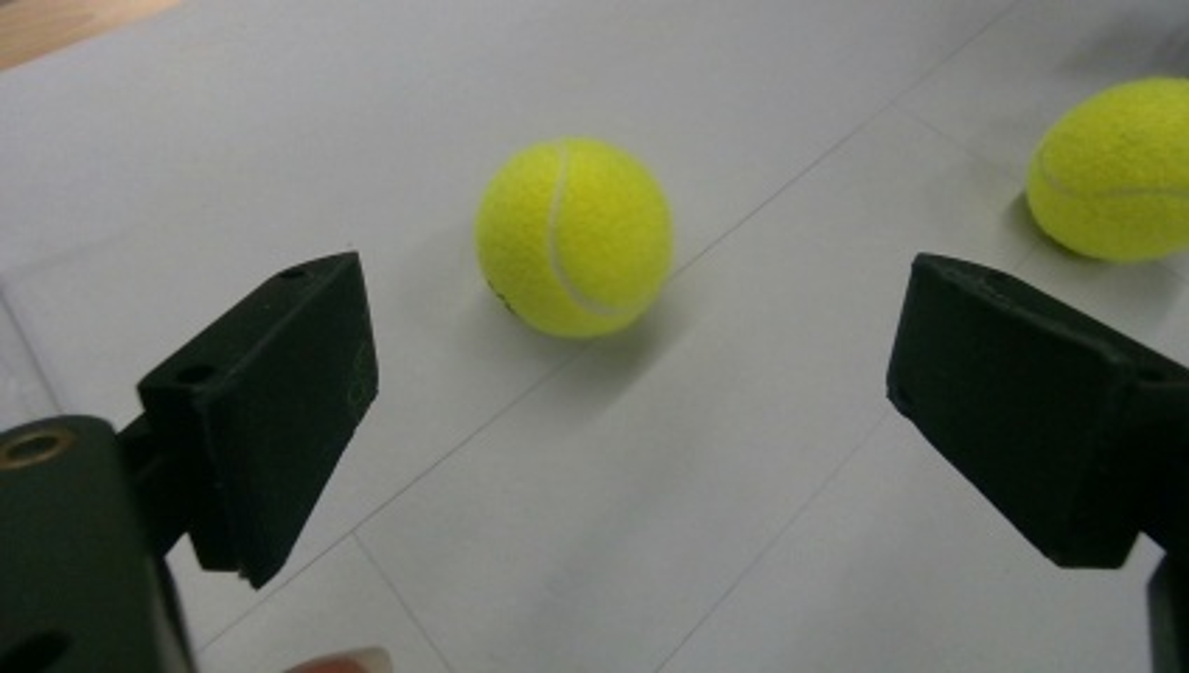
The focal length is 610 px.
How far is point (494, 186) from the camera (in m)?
0.19
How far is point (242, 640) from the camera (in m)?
0.17
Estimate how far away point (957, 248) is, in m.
0.26
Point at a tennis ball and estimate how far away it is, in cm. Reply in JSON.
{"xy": [570, 222], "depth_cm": 17.8}
